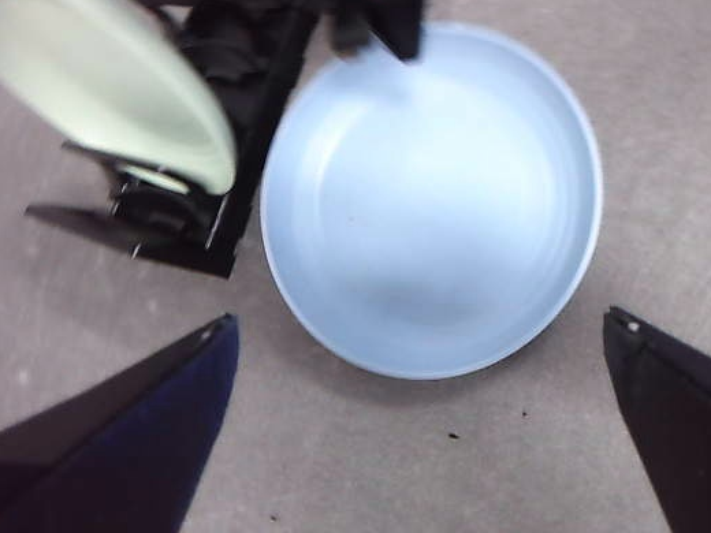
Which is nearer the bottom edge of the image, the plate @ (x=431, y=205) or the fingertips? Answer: the fingertips
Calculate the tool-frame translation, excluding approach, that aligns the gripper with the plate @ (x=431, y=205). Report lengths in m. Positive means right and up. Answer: [0.01, -0.06]
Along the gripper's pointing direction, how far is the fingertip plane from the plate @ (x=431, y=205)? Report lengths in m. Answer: 0.23
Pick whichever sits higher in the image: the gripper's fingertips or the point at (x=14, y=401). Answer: the gripper's fingertips
